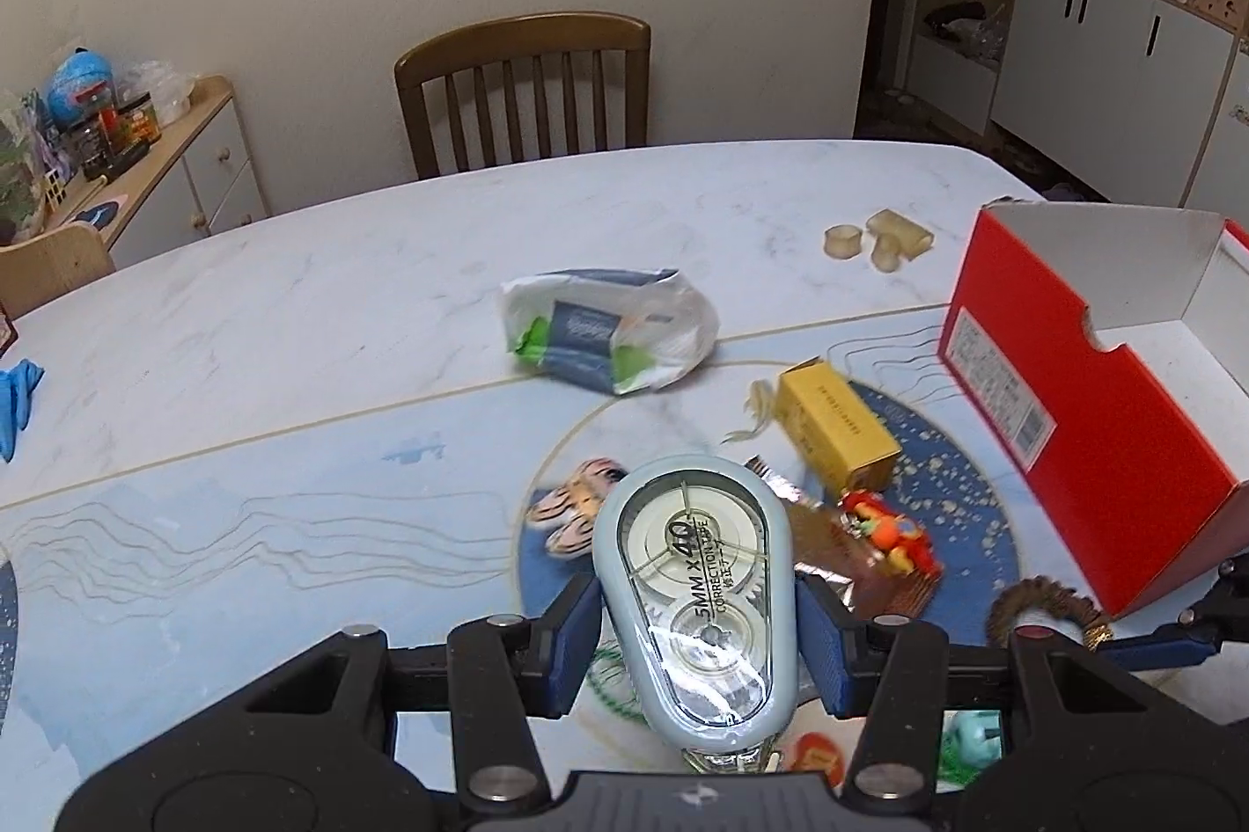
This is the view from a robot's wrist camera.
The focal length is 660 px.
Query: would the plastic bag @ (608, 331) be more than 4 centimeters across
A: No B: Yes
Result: B: Yes
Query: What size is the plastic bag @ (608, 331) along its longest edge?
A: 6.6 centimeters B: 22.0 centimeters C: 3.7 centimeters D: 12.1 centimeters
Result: D: 12.1 centimeters
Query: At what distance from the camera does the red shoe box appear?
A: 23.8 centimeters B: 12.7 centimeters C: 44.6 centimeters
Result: A: 23.8 centimeters
